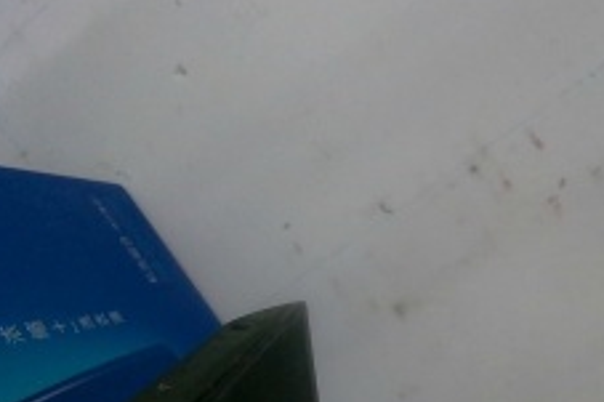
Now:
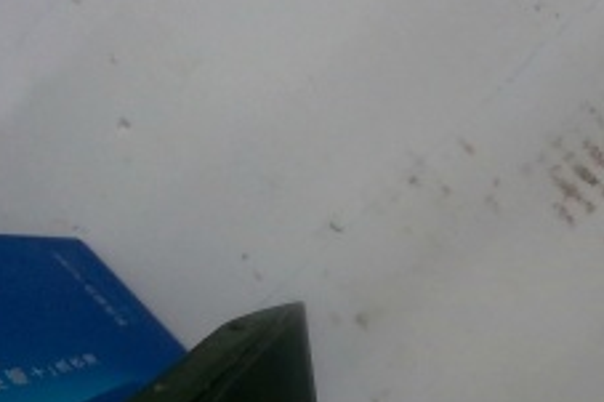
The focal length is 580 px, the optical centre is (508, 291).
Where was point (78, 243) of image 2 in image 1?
[120, 190]
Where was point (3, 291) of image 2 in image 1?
[36, 234]
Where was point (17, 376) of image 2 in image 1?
[37, 329]
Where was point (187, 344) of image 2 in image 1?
[216, 311]
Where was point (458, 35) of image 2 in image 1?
[544, 19]
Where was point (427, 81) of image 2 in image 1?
[502, 64]
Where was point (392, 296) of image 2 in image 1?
[434, 289]
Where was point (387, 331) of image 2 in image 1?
[424, 325]
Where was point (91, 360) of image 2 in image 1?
[117, 318]
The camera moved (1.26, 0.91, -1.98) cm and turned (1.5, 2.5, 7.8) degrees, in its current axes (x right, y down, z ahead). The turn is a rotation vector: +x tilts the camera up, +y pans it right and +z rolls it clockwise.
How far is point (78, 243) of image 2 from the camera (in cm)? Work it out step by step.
In image 1: (120, 190)
Lens distortion: small
With the camera's turn undone = (120, 190) rotated by (-1.5, -2.5, -7.8) degrees = (74, 259)
Disparity in y = 259 − 243 = 16 px
Pixels from centre = 259 − 291 = -32 px
Depth = (focal length × move down − pixels from centre × move ahead) ÷ disparity = (580 × 0.91 − (-32) × (-1.98)) ÷ 16 = (527.8 − 63.36) ÷ 16 = 464.44 ÷ 16 = 29.0 cm
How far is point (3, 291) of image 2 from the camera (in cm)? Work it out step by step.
In image 1: (36, 234)
Lens distortion: too large to triangulate
Depth by eye ≈ 22.9 cm
